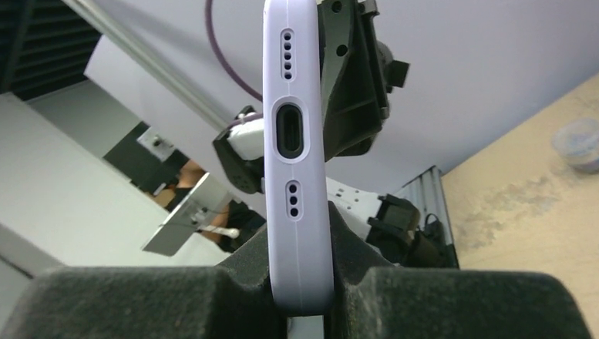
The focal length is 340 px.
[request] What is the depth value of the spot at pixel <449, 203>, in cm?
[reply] The camera is separated from the spot at pixel <449, 203> by 65.7 cm.
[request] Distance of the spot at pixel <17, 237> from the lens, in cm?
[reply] The camera is separated from the spot at pixel <17, 237> by 239.8 cm.
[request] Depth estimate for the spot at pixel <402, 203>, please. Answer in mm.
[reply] The camera is separated from the spot at pixel <402, 203> by 524 mm.
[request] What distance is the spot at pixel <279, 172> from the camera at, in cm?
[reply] In this image, the depth of the spot at pixel <279, 172> is roughly 7.1 cm.
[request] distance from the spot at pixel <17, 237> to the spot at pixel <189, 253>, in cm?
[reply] The estimated distance from the spot at pixel <189, 253> to the spot at pixel <17, 237> is 117.8 cm.
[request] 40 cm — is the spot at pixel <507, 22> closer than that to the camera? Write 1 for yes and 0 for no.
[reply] 0
